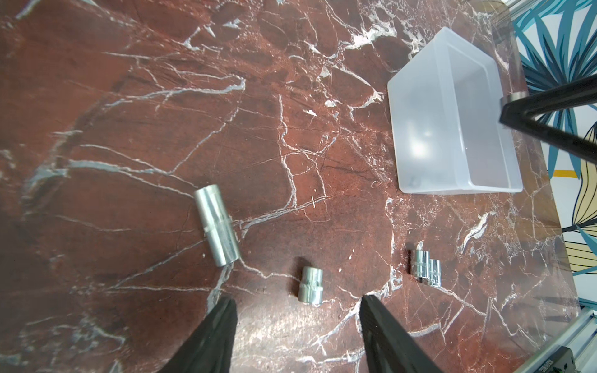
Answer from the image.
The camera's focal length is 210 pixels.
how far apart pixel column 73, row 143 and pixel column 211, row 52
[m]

Around 0.106 metres.

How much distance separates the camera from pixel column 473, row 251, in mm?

Depth: 289 millimetres.

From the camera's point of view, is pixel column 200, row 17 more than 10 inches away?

Nope

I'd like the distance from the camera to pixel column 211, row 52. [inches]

About 6.4 inches.

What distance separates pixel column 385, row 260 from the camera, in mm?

About 211 millimetres from the camera.

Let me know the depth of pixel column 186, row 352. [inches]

It's about 2.5 inches away.

